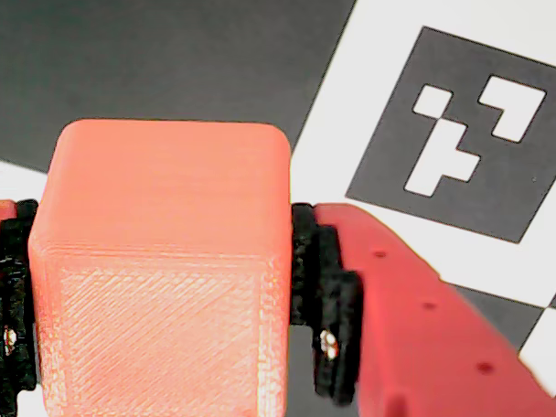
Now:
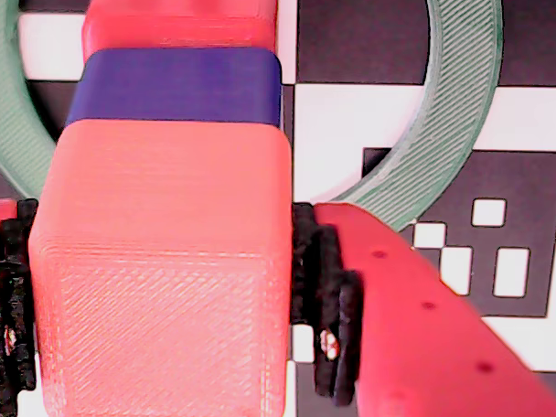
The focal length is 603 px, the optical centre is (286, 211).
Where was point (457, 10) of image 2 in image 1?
out of view
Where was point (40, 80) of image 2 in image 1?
out of view
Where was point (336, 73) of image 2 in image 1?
out of view
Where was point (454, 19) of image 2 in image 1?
out of view
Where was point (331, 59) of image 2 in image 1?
out of view
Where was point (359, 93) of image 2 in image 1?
out of view
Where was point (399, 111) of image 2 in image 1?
out of view
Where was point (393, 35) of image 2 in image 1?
out of view
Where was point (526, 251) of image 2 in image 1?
out of view
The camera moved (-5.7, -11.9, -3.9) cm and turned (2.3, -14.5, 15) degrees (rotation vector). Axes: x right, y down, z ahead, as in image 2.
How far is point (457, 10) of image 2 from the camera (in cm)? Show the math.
Same point in image 1: out of view, so can't triangulate
Estimated depth: about 9.3 cm
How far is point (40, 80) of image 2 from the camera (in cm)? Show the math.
Same point in image 1: out of view, so can't triangulate
Estimated depth: about 10.0 cm
